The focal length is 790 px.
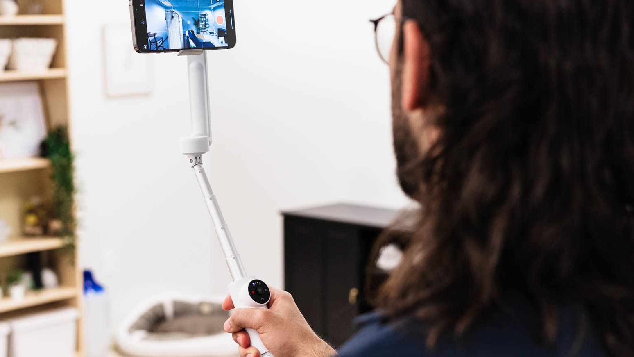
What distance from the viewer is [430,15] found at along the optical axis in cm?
65

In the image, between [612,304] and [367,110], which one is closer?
[612,304]

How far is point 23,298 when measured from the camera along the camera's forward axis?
3.56 metres

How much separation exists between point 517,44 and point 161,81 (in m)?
3.86

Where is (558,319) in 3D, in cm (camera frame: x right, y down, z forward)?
(19, 11, 64)

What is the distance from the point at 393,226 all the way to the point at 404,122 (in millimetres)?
96

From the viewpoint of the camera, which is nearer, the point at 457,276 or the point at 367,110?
the point at 457,276

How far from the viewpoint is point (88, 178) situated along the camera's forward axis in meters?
4.07

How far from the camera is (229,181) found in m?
4.46

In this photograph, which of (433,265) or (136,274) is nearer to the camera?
(433,265)

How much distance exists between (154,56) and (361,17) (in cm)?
126

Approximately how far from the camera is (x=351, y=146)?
12.4 feet

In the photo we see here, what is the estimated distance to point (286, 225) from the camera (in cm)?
360

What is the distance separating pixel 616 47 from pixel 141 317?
12.4 ft

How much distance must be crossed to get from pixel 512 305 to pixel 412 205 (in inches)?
5.4

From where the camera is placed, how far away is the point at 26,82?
12.0ft

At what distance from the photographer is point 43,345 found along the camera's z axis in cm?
362

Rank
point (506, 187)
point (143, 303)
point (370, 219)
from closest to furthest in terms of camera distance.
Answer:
point (506, 187)
point (370, 219)
point (143, 303)

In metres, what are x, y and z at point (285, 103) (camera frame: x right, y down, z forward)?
(-0.16, -0.39, 4.08)

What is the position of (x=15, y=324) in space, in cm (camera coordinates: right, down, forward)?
(-134, 65, 352)

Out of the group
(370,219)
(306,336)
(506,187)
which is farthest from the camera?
(370,219)

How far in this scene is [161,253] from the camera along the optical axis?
176 inches

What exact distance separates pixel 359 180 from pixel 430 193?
10.1 feet
